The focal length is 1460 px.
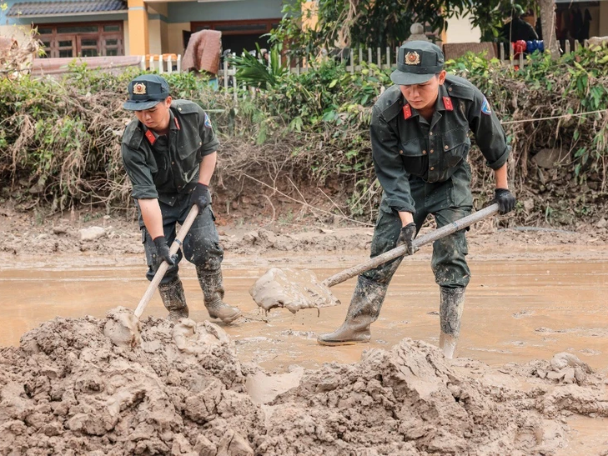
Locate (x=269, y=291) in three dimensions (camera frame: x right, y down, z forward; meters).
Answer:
(-0.20, 0.37, 8.42)

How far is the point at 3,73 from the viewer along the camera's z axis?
1977 cm

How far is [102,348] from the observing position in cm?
679

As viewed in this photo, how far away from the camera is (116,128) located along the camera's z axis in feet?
61.5

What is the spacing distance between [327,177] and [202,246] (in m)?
8.78

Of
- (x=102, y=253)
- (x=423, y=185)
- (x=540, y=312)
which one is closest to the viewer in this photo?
(x=423, y=185)

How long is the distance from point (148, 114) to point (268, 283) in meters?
1.40

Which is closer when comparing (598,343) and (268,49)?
(598,343)

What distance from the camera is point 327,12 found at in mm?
19876

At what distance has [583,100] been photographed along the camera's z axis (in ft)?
54.7

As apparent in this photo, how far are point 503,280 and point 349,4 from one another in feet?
24.2

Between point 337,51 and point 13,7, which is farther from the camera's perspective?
point 13,7

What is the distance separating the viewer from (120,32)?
35517 mm

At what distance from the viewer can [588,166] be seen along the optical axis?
56.8ft

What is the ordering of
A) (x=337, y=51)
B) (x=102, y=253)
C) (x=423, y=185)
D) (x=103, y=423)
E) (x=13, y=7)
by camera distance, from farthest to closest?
(x=13, y=7) > (x=337, y=51) > (x=102, y=253) > (x=423, y=185) > (x=103, y=423)

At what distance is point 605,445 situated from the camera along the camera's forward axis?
5996 millimetres

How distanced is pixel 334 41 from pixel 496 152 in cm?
1165

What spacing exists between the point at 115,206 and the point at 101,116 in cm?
120

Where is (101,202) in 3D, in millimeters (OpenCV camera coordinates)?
(-2654, -328, 19054)

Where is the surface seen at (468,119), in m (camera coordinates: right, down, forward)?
(0.96, -0.64, 8.53)

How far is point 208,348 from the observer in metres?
7.17

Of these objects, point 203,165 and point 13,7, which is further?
point 13,7

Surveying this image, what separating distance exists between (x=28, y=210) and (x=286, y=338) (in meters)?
10.4
